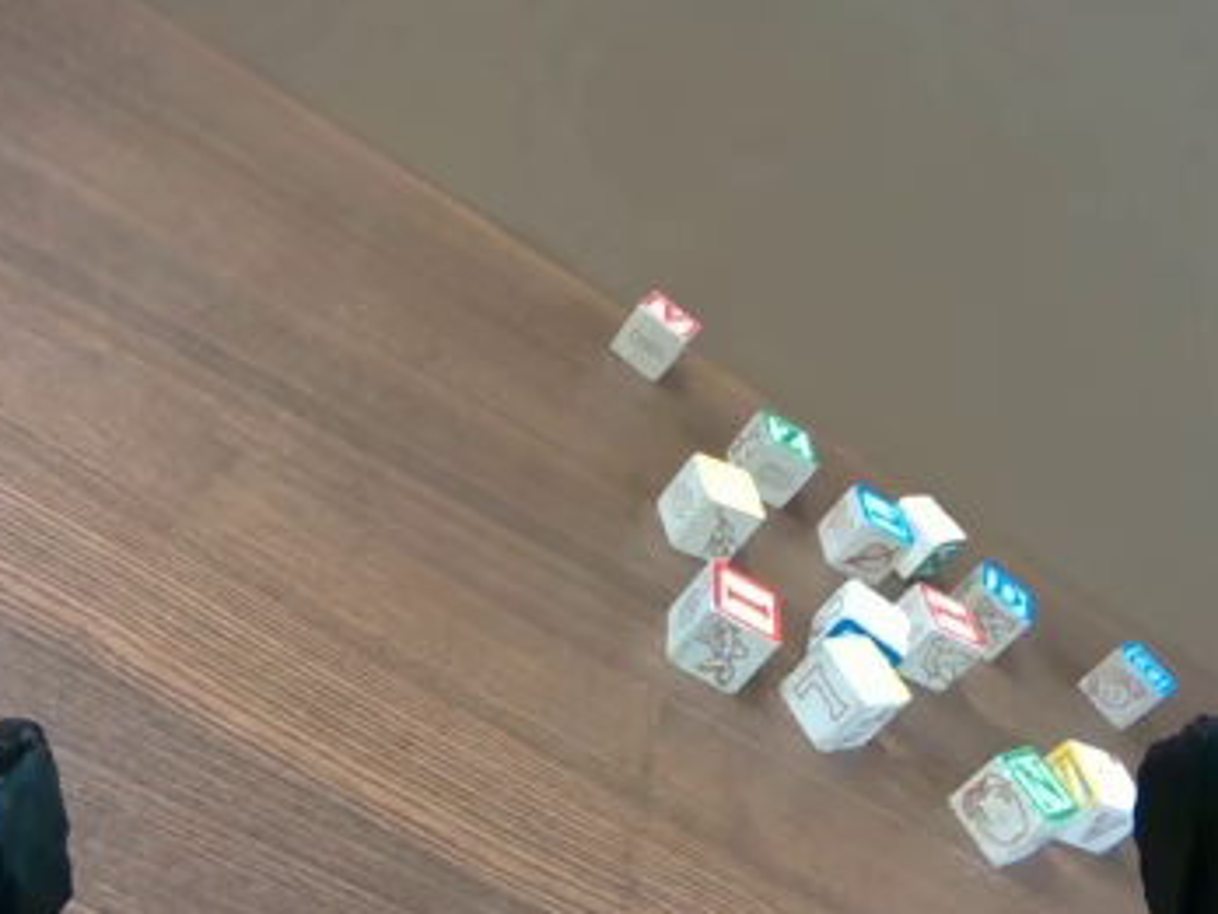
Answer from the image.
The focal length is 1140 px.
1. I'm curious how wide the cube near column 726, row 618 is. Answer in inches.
1.5 inches
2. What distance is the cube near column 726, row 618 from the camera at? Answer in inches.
15.8 inches
